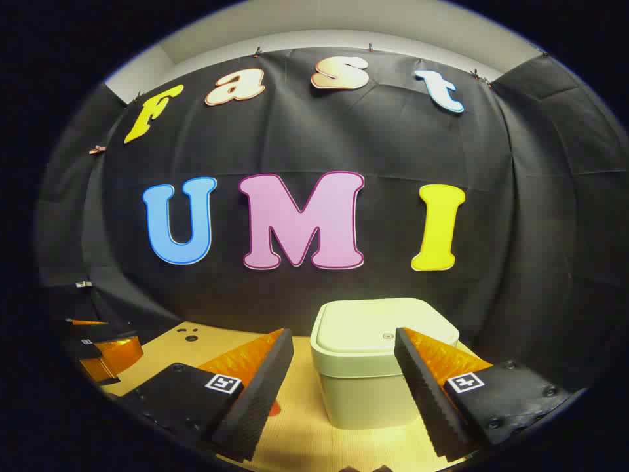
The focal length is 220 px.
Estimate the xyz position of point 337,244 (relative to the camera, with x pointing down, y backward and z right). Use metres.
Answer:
(0.028, -0.583, 0.064)

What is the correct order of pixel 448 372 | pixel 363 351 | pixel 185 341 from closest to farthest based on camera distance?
pixel 448 372 < pixel 363 351 < pixel 185 341

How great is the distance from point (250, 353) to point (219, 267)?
59.7 centimetres

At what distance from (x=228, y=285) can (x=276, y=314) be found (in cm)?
19.6

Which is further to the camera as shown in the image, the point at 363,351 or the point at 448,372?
the point at 363,351

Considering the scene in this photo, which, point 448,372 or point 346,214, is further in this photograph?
point 346,214

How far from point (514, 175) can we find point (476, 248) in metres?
0.380

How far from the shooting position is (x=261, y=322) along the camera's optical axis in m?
0.690

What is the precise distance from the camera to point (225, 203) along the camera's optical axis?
0.588m

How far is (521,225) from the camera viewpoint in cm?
46.3

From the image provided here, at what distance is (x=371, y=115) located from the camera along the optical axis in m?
0.513

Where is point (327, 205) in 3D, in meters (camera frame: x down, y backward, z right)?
(-0.094, -0.564, 0.033)

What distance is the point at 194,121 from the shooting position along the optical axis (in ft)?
1.766

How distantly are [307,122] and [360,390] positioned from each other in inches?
27.33

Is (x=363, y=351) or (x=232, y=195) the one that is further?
(x=232, y=195)

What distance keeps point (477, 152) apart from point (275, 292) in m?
0.853

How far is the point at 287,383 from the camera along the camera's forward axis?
43.8 centimetres

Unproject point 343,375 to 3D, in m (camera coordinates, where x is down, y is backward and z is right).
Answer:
(0.185, -0.194, 0.027)

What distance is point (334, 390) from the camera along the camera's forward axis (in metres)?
0.203

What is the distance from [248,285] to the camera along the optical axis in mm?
642

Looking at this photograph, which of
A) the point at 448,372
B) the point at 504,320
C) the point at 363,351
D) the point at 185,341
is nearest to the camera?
the point at 448,372

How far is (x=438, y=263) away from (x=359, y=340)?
47.6cm

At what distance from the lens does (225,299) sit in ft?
2.203
